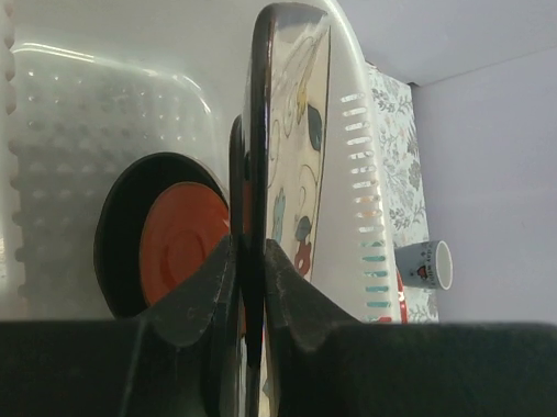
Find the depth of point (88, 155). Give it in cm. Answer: Approx. 29.4 cm
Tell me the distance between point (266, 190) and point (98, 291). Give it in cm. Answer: Approx. 20.6 cm
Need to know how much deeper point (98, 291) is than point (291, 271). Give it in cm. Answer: Approx. 17.8 cm
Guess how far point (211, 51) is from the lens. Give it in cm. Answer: Approx. 34.5 cm
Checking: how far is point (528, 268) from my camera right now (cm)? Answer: Approx. 77.5 cm
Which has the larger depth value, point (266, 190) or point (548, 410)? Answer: Point (266, 190)
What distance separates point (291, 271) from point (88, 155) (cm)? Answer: Approx. 23.6 cm
